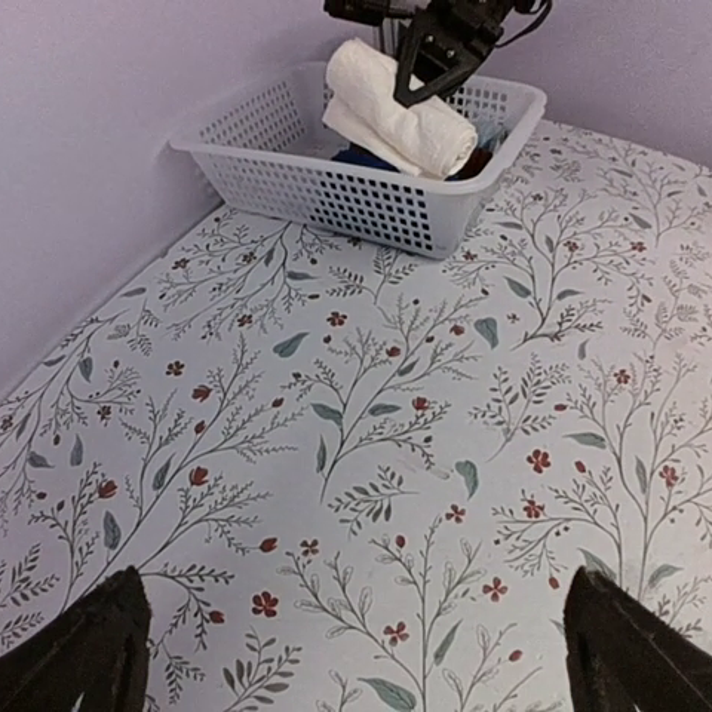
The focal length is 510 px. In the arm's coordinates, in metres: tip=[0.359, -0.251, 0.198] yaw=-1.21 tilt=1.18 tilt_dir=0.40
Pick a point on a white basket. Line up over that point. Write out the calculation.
White basket: at (304, 186)
Where the gripper would land: (391, 679)
Offset right in the picture ≈ -0.059 m
Offset up in the picture ≈ 0.388 m
Picture right, in the arm's axes = (cos(yaw), sin(yaw)) = (cos(-1.21), sin(-1.21)) = (0.353, -0.936)
Picture up, in the arm's axes = (-sin(yaw), cos(yaw)) = (0.936, 0.353)
Move = offset right × picture right + offset up × picture up = -0.059 × (0.353, -0.936) + 0.388 × (0.936, 0.353) = (0.342, 0.192) m
Goal = tip + move = (0.359, -0.251) + (0.342, 0.192) = (0.701, -0.059) m
Length of the move = √(0.342² + 0.192²) = 0.392 m
Lined up before moving (within 0.02 m)? 0.392 ≥ 0.02, so no
